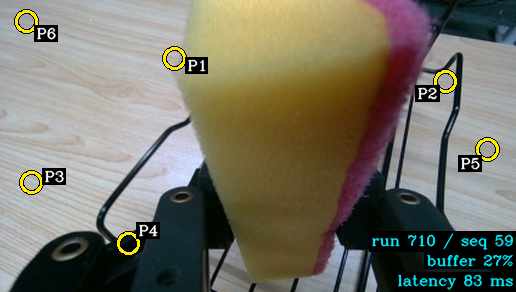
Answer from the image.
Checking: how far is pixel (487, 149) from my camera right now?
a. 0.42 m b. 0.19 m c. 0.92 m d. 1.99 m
b

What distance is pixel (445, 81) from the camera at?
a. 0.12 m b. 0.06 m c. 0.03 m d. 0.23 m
d

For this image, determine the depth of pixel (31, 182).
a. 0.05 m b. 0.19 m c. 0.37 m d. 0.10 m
b

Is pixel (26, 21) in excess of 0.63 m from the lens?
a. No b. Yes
a

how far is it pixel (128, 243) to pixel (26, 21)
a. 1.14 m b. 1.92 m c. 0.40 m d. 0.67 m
c

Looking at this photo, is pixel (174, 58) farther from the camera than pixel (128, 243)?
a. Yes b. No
a

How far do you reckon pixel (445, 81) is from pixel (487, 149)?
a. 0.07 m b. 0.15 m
a

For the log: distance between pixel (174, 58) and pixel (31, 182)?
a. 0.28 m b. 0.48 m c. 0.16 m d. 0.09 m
c

